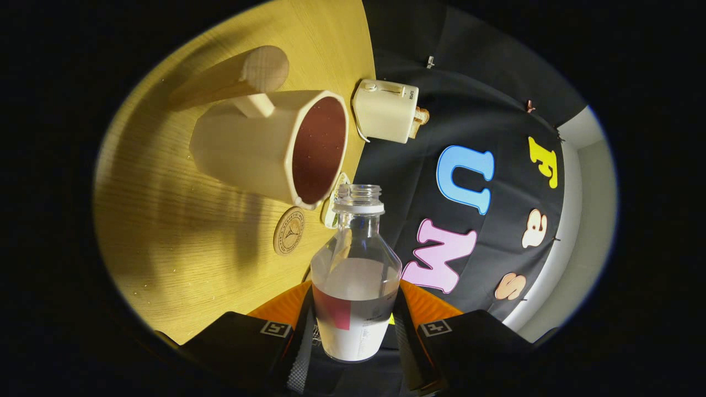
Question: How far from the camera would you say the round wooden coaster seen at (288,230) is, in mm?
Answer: That's 272 mm.

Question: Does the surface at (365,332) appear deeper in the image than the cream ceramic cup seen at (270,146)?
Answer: yes

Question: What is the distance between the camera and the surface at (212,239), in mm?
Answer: I'd estimate 126 mm.

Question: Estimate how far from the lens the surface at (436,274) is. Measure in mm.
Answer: Approximately 691 mm.

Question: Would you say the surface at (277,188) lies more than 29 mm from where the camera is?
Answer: yes

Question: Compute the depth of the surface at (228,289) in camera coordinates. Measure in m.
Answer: 0.146 m.

